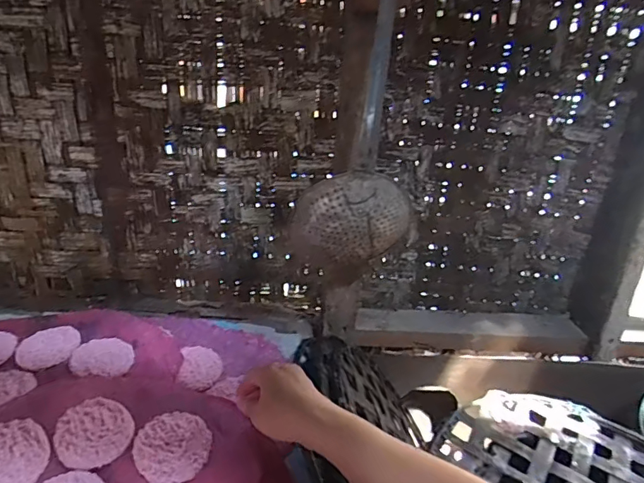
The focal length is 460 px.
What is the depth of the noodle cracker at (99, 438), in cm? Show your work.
Edges: (53, 435), (134, 434)
True size ≈ 8.6 cm
Apparent size = √((134 − 53)² + (435 − 434)²) = 81 px
Distance = focal length × true size ÷ apparent size = 460 × 8.6 ÷ 81 = 48.8 cm
